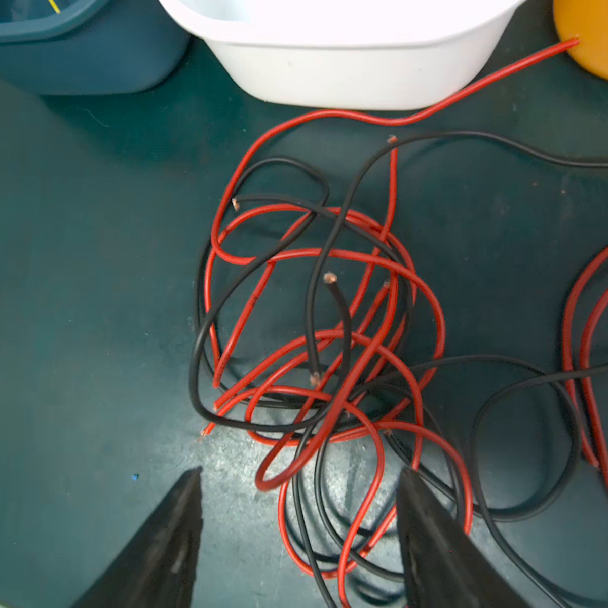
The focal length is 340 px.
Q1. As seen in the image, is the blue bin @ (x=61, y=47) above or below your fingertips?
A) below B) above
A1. B

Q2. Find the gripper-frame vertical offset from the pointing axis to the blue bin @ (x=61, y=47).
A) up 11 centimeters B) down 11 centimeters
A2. A

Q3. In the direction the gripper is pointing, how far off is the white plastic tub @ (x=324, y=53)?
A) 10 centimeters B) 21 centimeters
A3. A

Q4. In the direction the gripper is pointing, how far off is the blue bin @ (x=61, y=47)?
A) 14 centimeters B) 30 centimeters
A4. A

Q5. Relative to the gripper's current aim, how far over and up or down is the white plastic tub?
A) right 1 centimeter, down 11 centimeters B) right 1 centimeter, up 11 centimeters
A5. B

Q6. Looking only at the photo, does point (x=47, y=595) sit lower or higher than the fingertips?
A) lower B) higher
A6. A

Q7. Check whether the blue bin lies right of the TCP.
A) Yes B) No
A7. B

